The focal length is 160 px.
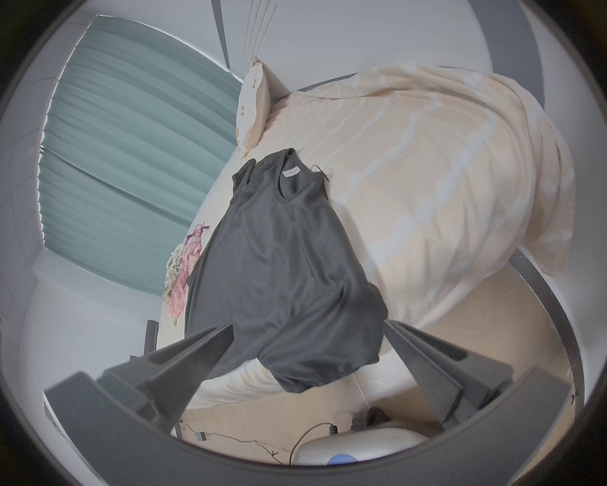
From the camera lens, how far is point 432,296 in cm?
11.7

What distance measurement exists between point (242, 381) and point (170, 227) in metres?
2.139

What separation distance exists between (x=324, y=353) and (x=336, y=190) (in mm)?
182

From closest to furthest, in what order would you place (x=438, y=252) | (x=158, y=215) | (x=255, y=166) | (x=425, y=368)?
(x=425, y=368) < (x=438, y=252) < (x=255, y=166) < (x=158, y=215)

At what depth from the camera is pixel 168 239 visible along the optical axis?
5.742ft

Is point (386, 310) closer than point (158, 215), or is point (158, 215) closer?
point (386, 310)

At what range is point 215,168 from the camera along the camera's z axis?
1.494 m

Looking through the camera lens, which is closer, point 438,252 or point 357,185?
point 438,252

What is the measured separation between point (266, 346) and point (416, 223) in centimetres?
19.9

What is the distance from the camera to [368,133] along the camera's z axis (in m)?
0.195

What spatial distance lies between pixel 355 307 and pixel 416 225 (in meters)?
0.085

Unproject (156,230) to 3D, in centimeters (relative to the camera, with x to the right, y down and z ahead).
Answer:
(-180.2, -15.2, 160.5)

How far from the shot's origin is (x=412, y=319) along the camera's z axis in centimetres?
13.4

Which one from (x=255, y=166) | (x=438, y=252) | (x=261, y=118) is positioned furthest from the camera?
(x=261, y=118)

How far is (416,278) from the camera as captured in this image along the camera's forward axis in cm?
11.4

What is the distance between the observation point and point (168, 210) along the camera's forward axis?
5.038ft

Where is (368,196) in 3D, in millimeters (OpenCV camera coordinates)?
(67, -48, 158)

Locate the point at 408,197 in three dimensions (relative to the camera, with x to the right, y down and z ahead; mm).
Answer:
(95, -40, 128)

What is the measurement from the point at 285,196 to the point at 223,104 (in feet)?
5.376

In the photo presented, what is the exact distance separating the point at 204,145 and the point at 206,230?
121.6cm

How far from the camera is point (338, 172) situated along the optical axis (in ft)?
0.668

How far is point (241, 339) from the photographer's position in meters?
0.215
